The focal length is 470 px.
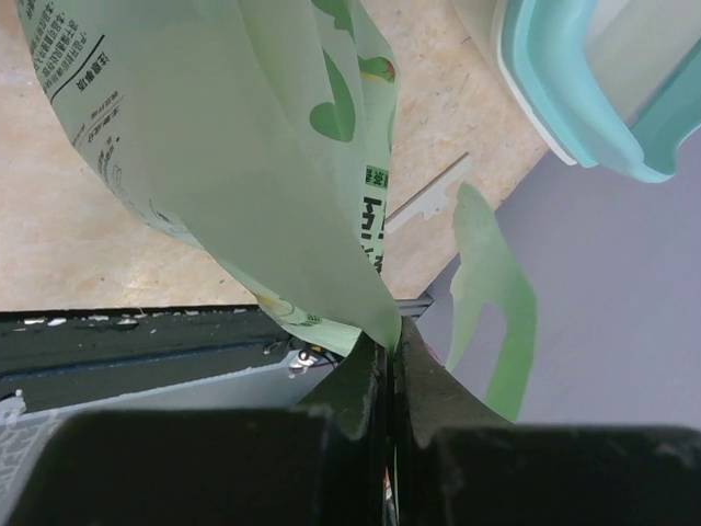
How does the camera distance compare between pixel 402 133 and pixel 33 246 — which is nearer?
pixel 33 246

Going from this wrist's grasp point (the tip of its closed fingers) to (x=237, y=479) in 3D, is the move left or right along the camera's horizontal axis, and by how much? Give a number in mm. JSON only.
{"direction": "left", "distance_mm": 21}

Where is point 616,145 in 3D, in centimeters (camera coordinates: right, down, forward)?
(25.6, -11.4, 43.3)

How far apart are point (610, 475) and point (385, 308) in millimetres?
95

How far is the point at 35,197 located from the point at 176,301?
0.591ft

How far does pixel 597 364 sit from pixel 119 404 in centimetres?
73.3

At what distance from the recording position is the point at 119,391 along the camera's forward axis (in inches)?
19.83

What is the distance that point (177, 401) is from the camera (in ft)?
1.96

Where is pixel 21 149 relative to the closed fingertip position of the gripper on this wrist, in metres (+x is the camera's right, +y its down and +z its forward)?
(-0.197, -0.083, 0.131)

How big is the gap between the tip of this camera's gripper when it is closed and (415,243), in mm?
581

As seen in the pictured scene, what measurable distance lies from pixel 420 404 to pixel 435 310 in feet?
3.04

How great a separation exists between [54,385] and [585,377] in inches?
30.66

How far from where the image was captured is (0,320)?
1.176ft

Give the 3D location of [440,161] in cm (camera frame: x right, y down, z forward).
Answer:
(11.4, -12.7, 58.7)

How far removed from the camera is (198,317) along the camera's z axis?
0.50 metres

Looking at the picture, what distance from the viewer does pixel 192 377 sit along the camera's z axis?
57.9cm

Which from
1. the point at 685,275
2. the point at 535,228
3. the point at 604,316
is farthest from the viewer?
the point at 535,228

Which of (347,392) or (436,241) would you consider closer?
(347,392)

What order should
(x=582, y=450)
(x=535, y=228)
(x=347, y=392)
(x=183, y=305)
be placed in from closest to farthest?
(x=582, y=450), (x=347, y=392), (x=183, y=305), (x=535, y=228)

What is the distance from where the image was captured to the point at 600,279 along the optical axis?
0.80 metres

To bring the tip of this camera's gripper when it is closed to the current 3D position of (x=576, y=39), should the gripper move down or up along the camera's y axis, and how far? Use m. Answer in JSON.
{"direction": "up", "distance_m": 0.169}

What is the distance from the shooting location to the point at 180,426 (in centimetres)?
3.4

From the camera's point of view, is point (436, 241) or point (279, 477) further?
point (436, 241)

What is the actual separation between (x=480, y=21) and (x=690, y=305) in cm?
65.1

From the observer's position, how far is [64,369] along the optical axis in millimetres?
431

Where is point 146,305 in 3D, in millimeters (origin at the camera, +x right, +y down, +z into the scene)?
(-182, 38, 441)

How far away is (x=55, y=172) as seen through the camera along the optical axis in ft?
0.99
